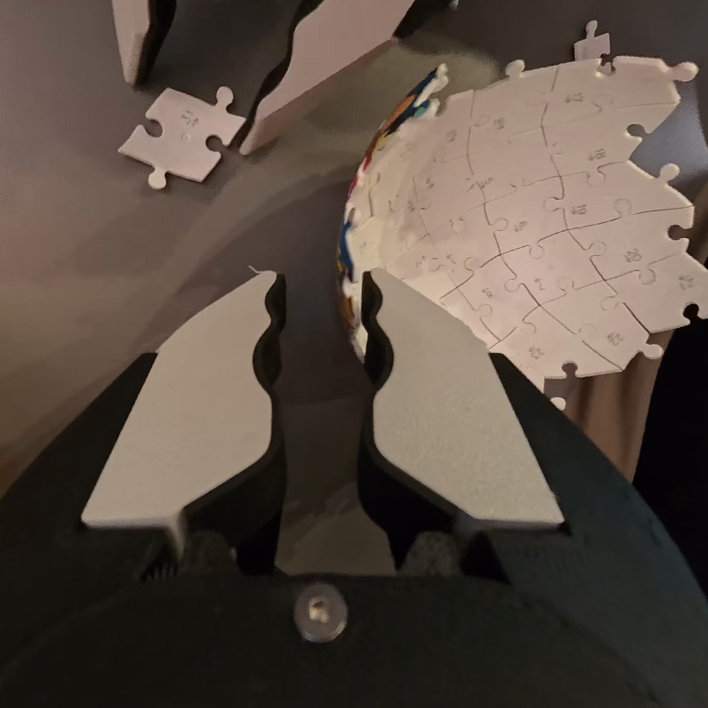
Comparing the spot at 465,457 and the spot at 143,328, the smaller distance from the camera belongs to the spot at 465,457.
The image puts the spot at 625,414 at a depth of 29.1 centimeters.
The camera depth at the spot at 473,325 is 19.6 centimeters.
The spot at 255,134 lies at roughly 13.4 centimeters from the camera.
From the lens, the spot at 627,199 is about 16.5 centimeters away.
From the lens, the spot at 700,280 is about 15.8 centimeters away.
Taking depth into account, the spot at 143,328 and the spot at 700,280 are 19.4 centimeters apart.
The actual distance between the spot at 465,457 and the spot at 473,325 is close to 13.0 centimeters.
